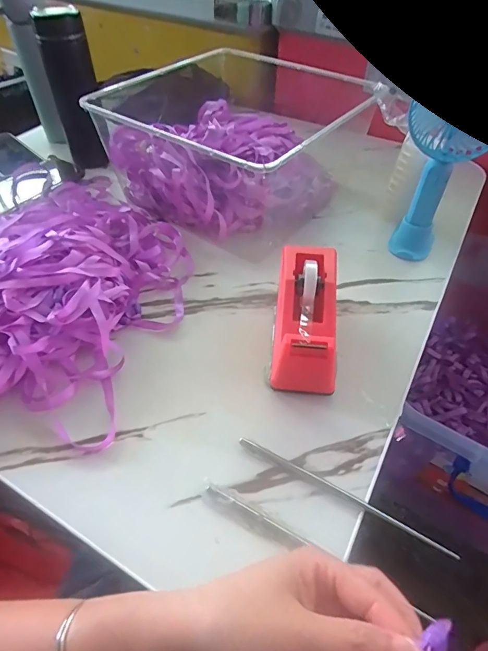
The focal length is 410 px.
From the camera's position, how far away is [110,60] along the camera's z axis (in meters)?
1.00

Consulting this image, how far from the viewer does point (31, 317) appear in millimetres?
399

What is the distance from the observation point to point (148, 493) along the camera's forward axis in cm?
33.6

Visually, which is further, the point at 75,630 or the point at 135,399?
the point at 135,399

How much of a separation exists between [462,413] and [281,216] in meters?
0.42

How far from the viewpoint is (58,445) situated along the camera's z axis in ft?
1.20

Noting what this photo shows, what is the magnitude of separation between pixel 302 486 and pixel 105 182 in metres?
0.56

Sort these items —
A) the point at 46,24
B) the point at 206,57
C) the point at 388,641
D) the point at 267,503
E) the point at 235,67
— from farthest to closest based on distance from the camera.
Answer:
the point at 235,67, the point at 206,57, the point at 46,24, the point at 267,503, the point at 388,641

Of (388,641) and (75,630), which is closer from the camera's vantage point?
(388,641)

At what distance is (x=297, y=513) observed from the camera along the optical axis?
328mm

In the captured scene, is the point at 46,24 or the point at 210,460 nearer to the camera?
the point at 210,460

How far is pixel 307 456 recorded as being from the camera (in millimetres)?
359

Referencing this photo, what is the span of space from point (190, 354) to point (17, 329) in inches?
6.56

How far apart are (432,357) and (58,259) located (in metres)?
0.63

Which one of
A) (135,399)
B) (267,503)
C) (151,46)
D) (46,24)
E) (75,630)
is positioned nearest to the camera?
(75,630)

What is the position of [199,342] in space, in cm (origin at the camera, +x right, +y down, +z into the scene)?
(-4.8, 1.8, 44.5)

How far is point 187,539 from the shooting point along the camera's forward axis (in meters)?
0.32

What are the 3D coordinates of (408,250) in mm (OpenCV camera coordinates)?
(216, -98, 540)

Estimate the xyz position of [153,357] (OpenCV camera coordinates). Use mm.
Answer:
(-94, 33, 427)

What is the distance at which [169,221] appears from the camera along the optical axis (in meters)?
0.58

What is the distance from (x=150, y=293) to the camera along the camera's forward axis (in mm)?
491

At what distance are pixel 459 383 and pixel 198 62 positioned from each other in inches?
26.10

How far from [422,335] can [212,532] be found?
0.30 metres
